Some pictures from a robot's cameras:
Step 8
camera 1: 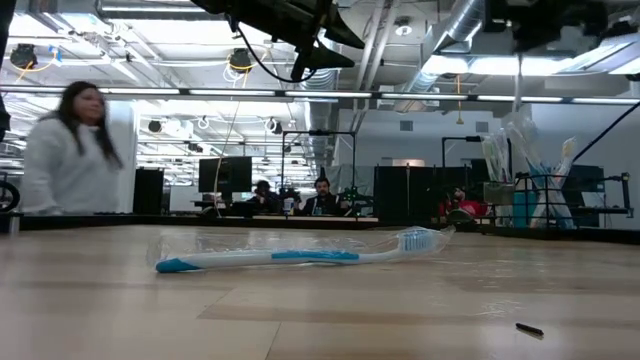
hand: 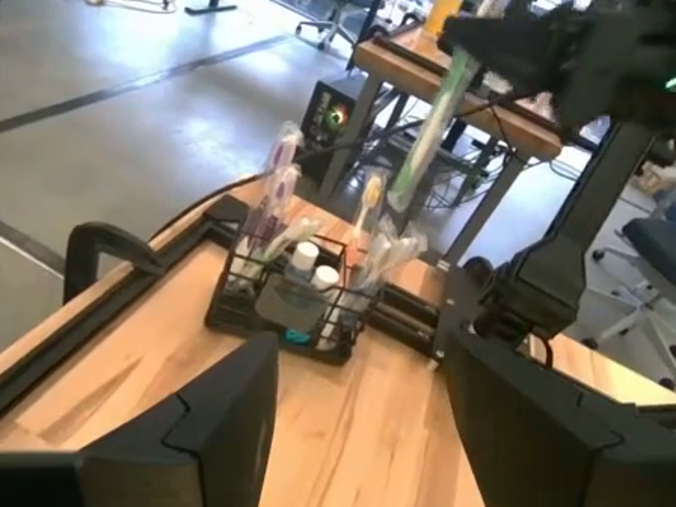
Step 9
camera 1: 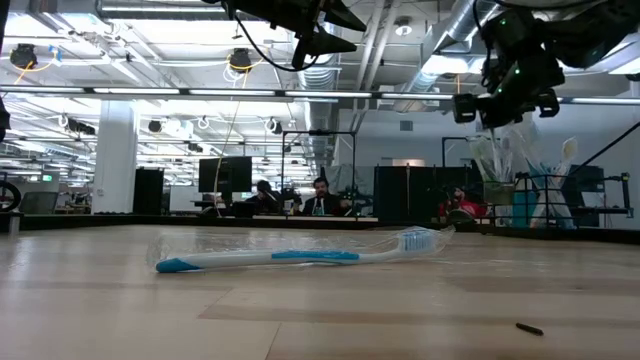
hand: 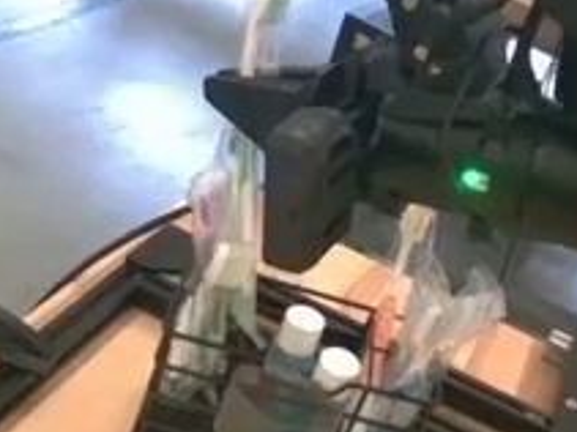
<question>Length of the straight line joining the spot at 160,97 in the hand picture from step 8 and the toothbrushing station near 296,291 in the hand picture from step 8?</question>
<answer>8.6ft</answer>
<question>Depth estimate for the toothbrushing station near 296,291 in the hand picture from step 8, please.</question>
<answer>1.5ft</answer>
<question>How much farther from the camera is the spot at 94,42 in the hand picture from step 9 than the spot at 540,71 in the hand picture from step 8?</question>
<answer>8.8ft</answer>
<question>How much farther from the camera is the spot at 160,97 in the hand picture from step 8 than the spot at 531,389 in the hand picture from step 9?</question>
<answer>6.7ft</answer>
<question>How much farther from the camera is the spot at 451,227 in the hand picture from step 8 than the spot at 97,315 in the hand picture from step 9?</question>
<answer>6.7ft</answer>
